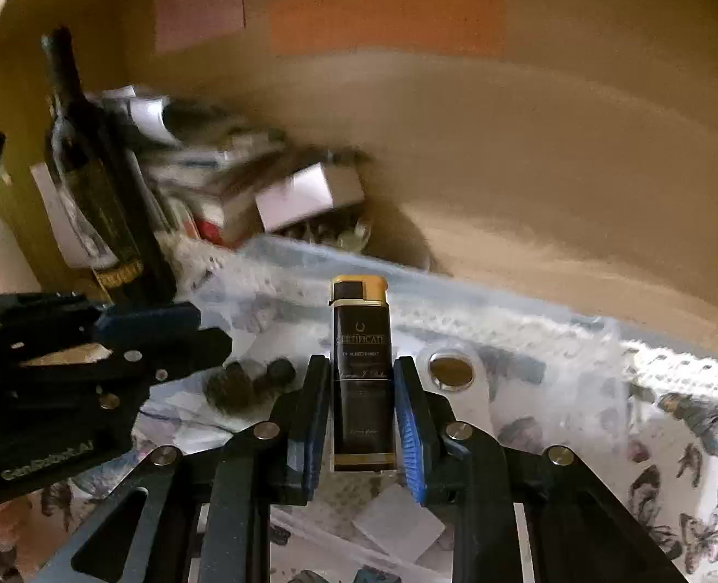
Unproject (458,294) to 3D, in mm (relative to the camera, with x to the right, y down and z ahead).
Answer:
(68, 2, 226)

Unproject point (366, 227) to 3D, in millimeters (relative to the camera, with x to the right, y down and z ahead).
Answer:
(6, -56, 290)

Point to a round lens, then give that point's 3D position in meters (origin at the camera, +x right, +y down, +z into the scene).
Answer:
[452, 372], at (0.055, 0.047, 0.188)

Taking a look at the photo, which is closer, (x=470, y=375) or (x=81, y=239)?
(x=470, y=375)

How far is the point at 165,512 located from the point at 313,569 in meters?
0.138

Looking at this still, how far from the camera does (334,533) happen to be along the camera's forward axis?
15.2 cm

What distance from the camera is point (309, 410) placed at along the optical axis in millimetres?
90

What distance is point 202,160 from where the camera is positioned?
0.785 ft

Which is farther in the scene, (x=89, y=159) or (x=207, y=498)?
(x=89, y=159)

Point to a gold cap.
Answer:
(374, 289)

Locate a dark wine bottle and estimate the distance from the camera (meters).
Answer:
(89, 181), 0.195 meters

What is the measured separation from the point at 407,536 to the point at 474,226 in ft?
0.845

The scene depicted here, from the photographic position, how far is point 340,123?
282 mm

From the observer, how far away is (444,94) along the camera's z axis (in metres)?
0.230

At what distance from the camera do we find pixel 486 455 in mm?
69

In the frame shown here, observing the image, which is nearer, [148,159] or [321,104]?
[148,159]

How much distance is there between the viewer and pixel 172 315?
145 mm

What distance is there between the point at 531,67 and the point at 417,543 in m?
0.316

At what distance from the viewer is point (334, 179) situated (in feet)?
0.860

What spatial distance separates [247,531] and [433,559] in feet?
0.488
